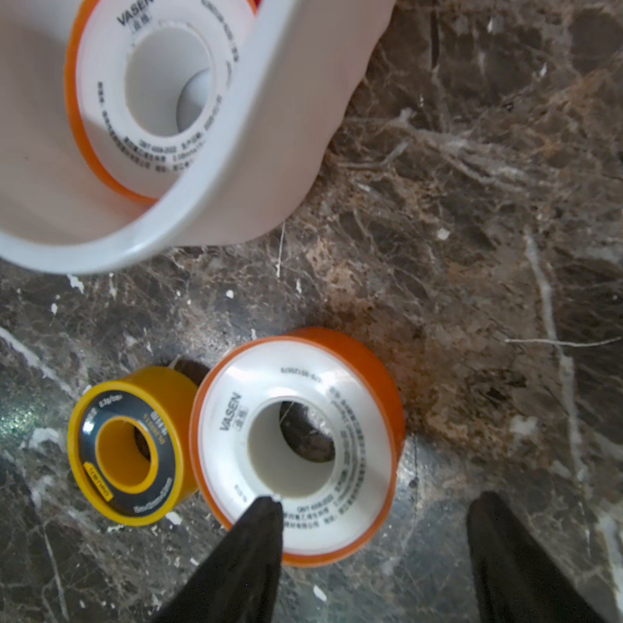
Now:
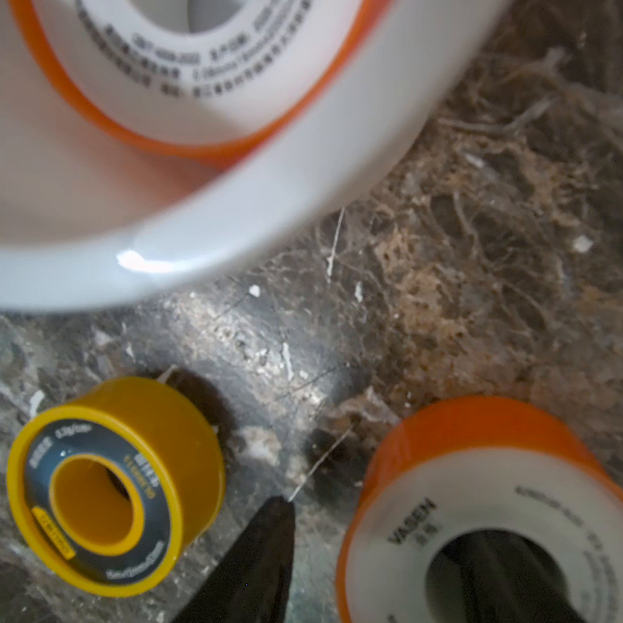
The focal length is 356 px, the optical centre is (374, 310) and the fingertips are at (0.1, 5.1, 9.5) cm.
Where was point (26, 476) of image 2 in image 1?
[79, 438]
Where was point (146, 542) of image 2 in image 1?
[160, 479]
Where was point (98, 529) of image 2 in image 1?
[127, 475]
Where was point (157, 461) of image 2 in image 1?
[165, 415]
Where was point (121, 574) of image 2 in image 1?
[144, 507]
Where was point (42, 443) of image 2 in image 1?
[90, 412]
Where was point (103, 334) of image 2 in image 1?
[131, 337]
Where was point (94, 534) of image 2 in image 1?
[125, 479]
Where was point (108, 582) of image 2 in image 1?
[135, 515]
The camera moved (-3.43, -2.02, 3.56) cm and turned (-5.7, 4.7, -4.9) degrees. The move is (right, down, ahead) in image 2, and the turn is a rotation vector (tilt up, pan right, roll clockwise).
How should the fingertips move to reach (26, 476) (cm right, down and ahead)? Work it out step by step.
In image 1: (79, 438)
Lens distortion: small
Without the rotation = (79, 438) rotated by (5.7, -4.7, 4.9) degrees = (26, 380)
Disparity in y = 380 - 476 = -96 px
Pixels from centre = 380 - 310 = 70 px
Depth = (focal length * move down - pixels from centre * move ahead) / disparity = (356 * (-2.02) - 70 * 3.56) / (-96) = (-719.12 - 249.2) / (-96) = -968.32 / (-96) = 10.1 cm
Right of the camera: about -9.9 cm
Down from the camera: about 4.4 cm
Offset = (right, down, depth) - fingertips = (-9.9, 4.4, 10.1) - (0.1, 5.1, 9.5) = (-10.0, -0.7, 0.6) cm
Between the fingers? no
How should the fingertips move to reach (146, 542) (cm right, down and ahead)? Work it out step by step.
In image 1: (160, 479)
Lens distortion: small
Without the rotation = (160, 479) rotated by (5.7, -4.7, 4.9) degrees = (115, 425)
Disparity in y = 425 - 542 = -117 px
Pixels from centre = 425 - 310 = 115 px
Depth = (focal length * move down - pixels from centre * move ahead) / disparity = (356 * (-2.02) - 115 * 3.56) / (-117) = (-719.12 - 409.4) / (-117) = -1128.52 / (-117) = 9.6 cm
Right of the camera: about -6.2 cm
Down from the camera: about 5.9 cm
Offset = (right, down, depth) - fingertips = (-6.2, 5.9, 9.6) - (0.1, 5.1, 9.5) = (-6.3, 0.8, 0.1) cm
Between the fingers? no
